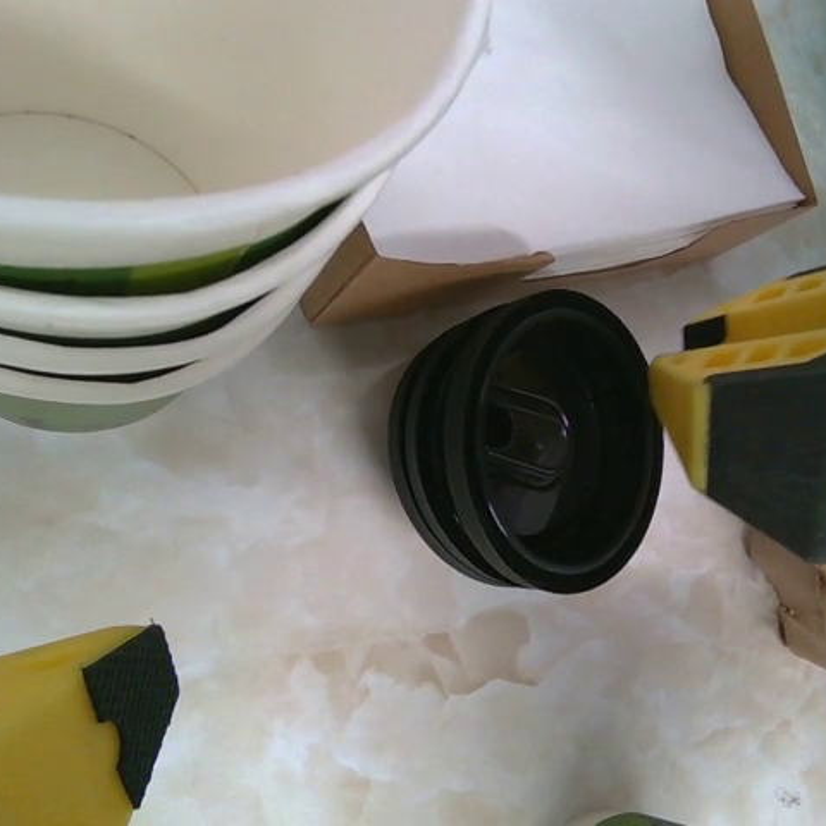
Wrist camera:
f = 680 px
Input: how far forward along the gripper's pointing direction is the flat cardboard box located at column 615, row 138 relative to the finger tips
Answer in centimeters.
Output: 20.3 centimeters forward.
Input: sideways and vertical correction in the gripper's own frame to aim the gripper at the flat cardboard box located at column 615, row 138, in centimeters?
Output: Move 4.1 centimeters to the right and 5.5 centimeters up.
